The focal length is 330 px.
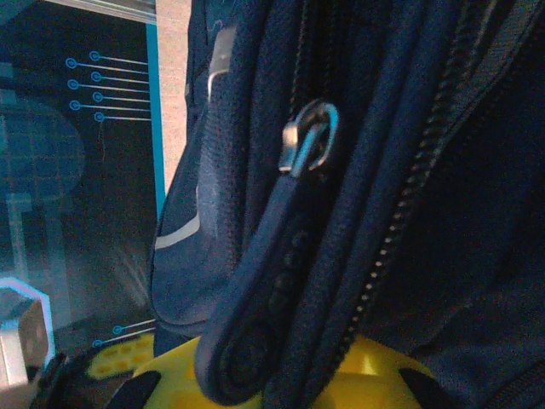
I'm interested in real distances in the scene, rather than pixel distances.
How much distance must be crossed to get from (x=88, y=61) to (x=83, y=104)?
79 millimetres

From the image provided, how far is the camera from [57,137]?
0.594 meters

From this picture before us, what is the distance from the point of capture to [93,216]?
64.0cm

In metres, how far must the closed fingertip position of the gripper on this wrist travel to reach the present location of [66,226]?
0.651

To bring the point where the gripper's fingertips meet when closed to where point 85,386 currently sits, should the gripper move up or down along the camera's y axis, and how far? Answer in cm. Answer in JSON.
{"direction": "down", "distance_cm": 8.3}

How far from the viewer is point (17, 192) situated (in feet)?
1.864

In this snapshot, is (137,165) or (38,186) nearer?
(38,186)

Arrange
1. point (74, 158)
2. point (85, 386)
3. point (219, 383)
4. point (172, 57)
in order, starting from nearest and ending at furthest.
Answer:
point (219, 383), point (85, 386), point (172, 57), point (74, 158)

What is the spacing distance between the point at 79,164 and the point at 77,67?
175 millimetres

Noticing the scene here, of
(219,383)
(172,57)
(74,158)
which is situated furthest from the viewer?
(74,158)

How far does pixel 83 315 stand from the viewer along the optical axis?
2.121ft

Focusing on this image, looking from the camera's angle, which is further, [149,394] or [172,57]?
[172,57]

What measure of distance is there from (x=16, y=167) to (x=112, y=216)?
0.577ft

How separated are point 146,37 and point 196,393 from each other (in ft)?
2.460

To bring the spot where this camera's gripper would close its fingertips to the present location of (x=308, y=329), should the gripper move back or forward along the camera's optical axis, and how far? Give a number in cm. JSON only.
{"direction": "back", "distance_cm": 3.5}

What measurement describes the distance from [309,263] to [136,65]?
2.369 feet

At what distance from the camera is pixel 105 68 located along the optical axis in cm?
62.6

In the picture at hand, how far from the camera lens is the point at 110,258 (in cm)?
66.6

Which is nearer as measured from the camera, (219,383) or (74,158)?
(219,383)

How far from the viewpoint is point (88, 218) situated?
63.6 centimetres

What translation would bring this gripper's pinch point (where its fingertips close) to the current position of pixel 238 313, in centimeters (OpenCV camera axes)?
(-0.7, -1.7, -3.8)

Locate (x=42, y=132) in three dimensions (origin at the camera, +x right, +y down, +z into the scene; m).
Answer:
(-0.407, -0.132, 0.580)

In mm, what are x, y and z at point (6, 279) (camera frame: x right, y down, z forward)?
(-463, 123, 571)

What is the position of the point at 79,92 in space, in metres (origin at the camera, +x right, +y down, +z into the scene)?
(-0.357, -0.212, 0.606)

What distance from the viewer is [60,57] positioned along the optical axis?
584 mm

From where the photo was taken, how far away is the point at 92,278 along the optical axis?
0.649 meters

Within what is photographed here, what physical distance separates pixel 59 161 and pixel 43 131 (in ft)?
0.182
